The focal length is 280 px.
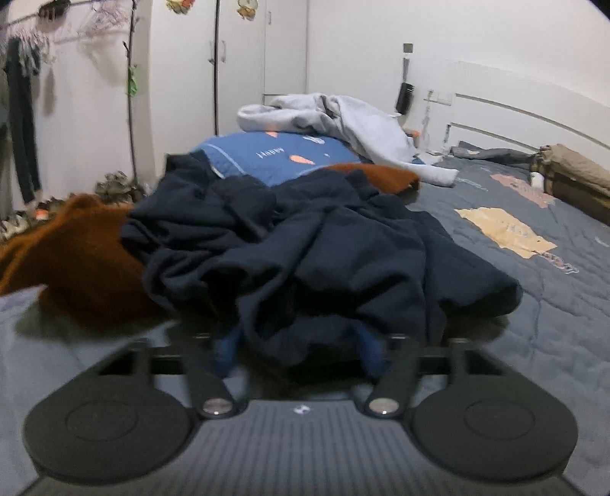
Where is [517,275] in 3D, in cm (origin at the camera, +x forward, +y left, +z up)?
(28.8, -27.9, -2.5)

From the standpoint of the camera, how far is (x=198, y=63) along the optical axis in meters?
1.21

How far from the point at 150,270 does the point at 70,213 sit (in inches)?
2.87

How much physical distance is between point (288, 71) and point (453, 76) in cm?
108.7

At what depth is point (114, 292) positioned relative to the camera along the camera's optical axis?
176 mm

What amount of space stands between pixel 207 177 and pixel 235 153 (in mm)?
384

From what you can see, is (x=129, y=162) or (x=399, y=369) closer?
(x=399, y=369)

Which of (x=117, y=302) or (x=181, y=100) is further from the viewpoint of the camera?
(x=181, y=100)

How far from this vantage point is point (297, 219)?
0.17 meters

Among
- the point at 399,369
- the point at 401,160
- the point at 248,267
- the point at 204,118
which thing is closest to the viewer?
the point at 399,369

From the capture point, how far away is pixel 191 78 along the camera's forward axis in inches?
48.51

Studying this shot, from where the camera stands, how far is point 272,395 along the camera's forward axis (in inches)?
6.62

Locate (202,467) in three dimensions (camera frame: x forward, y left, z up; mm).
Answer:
(38, 17, -37)

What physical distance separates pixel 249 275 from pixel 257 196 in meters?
0.07

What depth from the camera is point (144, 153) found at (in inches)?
54.09

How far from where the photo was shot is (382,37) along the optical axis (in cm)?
127.8

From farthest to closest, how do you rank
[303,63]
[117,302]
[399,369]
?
[303,63] > [117,302] > [399,369]

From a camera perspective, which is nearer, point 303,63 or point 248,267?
point 248,267

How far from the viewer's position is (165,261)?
162 mm

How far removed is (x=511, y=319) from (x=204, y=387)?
0.928ft

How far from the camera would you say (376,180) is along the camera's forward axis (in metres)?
0.39

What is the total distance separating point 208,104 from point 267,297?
63.04 inches

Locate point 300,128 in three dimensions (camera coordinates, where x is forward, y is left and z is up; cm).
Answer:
(66.9, 0.1, 32.1)
